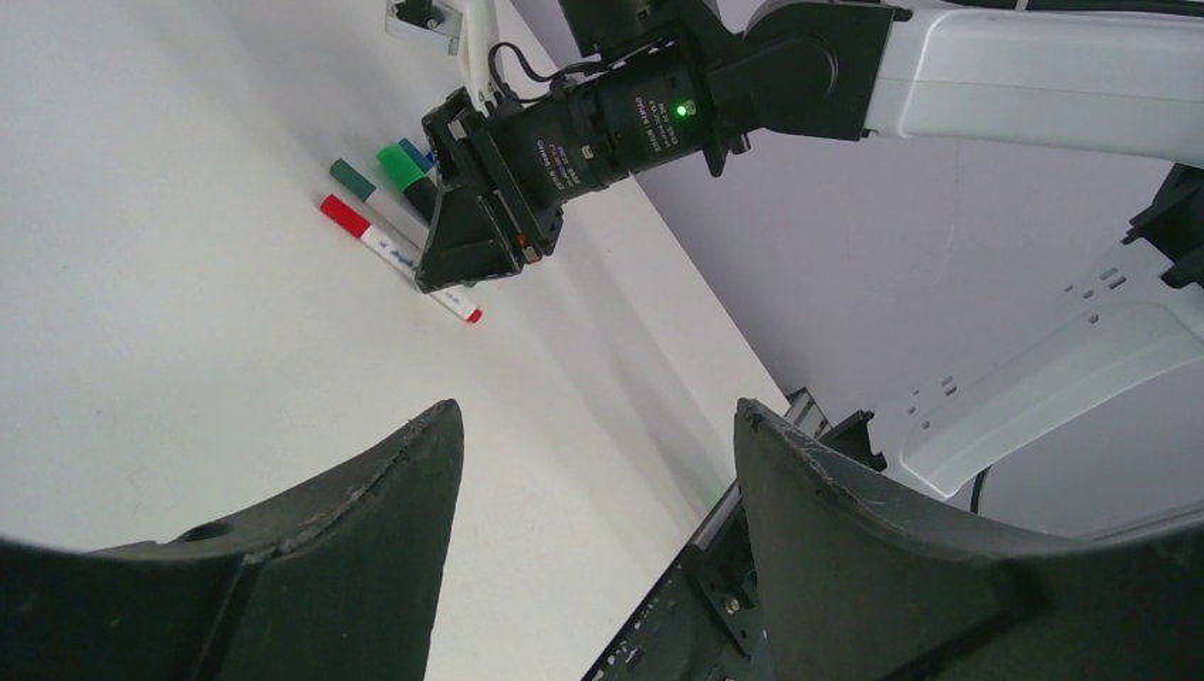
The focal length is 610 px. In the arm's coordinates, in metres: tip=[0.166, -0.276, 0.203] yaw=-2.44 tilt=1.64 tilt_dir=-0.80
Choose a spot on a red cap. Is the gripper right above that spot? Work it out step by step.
Red cap: at (337, 209)
Going straight down, the gripper lands at: (284, 633)
Offset right in the picture ≈ -0.063 m, ignoring height (the point only appears right of the landing spot because of the viewpoint)
Offset up in the picture ≈ 0.237 m
Picture right, in the arm's axes = (cos(yaw), sin(yaw)) = (cos(-2.44), sin(-2.44)) = (-0.764, -0.645)
Picture up, in the arm's axes = (-sin(yaw), cos(yaw)) = (0.645, -0.764)
Move = offset right × picture right + offset up × picture up = -0.063 × (-0.764, -0.645) + 0.237 × (0.645, -0.764) = (0.201, -0.140) m
New position = tip + move = (0.166, -0.276) + (0.201, -0.140) = (0.367, -0.416) m
Length of the move = √(0.201² + (-0.140)²) = 0.245 m
Lined up (within 0.02 m)? 0.245 ≥ 0.02, so no
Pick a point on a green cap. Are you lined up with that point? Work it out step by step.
Green cap: at (403, 170)
Going straight down, the gripper lands at: (284, 633)
Offset right in the picture ≈ -0.037 m, ignoring height (the point only appears right of the landing spot because of the viewpoint)
Offset up in the picture ≈ 0.306 m
Picture right, in the arm's axes = (cos(yaw), sin(yaw)) = (cos(-2.44), sin(-2.44)) = (-0.764, -0.645)
Picture up, in the arm's axes = (-sin(yaw), cos(yaw)) = (0.645, -0.764)
Move = offset right × picture right + offset up × picture up = -0.037 × (-0.764, -0.645) + 0.306 × (0.645, -0.764) = (0.226, -0.210) m
New position = tip + move = (0.166, -0.276) + (0.226, -0.210) = (0.392, -0.486) m
Length of the move = √(0.226² + (-0.210)²) = 0.309 m
Lined up (within 0.02 m)? 0.309 ≥ 0.02, so no
